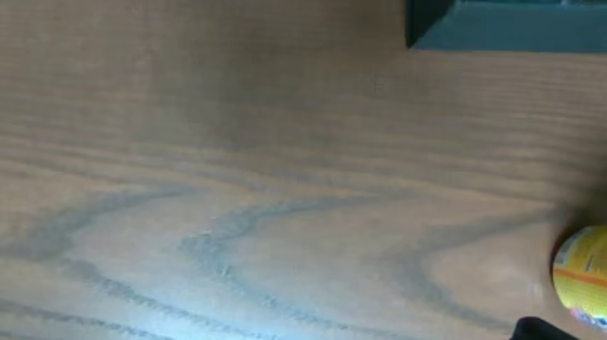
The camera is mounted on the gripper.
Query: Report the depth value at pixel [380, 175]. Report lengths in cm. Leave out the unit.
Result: 31.5
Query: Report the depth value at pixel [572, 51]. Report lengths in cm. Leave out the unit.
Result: 32.3
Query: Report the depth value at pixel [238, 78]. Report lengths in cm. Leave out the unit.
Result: 31.0
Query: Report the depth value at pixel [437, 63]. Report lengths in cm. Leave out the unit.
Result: 32.0
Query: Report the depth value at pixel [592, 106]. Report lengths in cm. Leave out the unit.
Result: 32.7
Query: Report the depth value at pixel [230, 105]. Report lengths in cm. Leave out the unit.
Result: 30.9
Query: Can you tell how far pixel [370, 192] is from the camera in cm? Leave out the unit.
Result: 31.4
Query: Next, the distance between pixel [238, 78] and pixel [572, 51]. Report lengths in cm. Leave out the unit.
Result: 19.0
